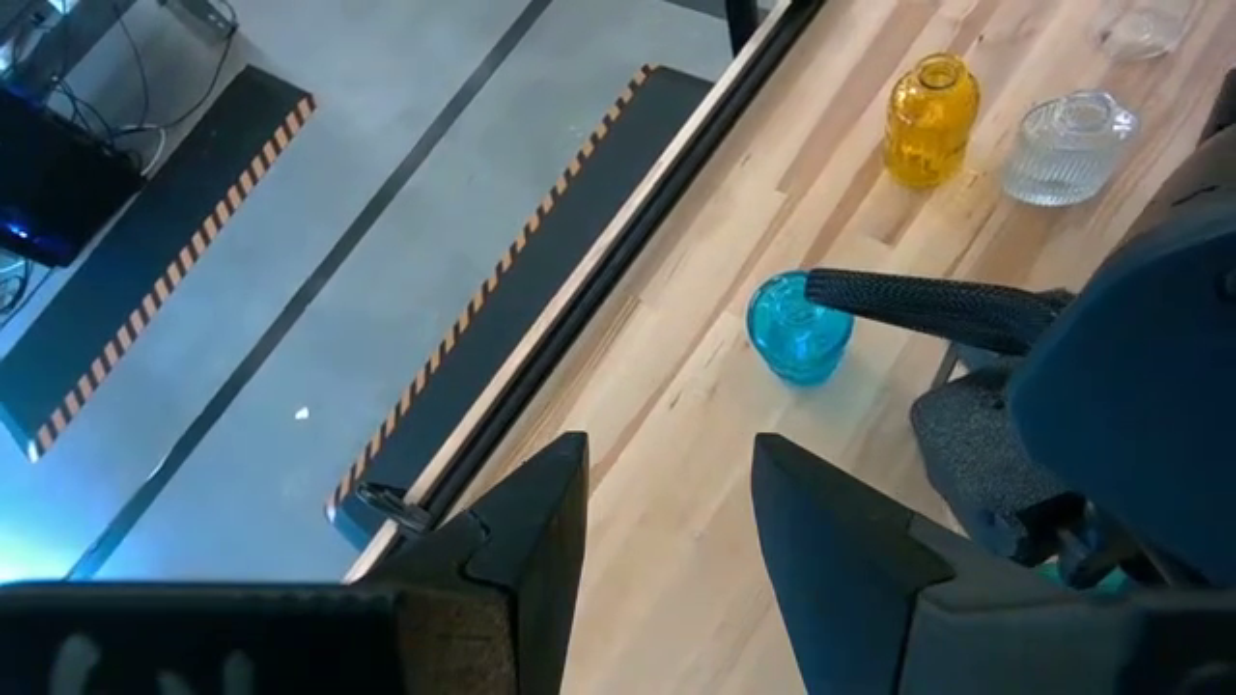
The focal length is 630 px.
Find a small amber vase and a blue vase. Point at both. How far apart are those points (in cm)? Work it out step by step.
Small amber vase: at (933, 99), depth ≈ 43.7 cm
Blue vase: at (800, 331), depth ≈ 40.7 cm
Offset in the image plane ≈ 19.4 cm
Depth offset = 43.7 − 40.7 = 3.0 cm
Distance = √(offset in the image plane² + depth offset²) = √(19.4² + 3.0²) = 19.6 cm
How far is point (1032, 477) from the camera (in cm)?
16.1
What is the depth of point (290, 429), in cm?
172.7
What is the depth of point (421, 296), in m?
1.75
